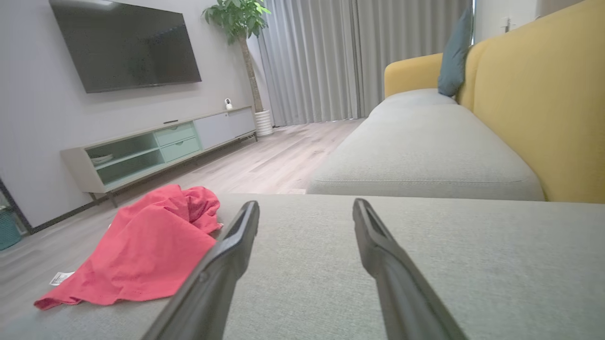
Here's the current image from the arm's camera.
[INFO] distance from camera to the surface at x=160, y=69: 232 cm
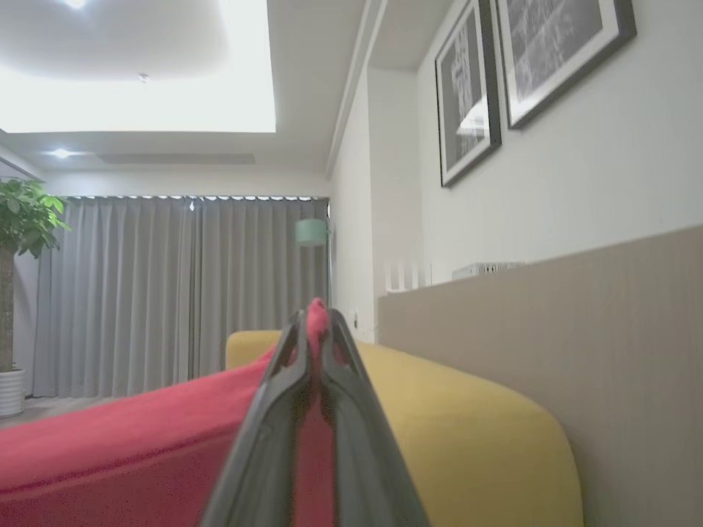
[INFO] distance from camera to the potted plant near x=9, y=219: 256 cm
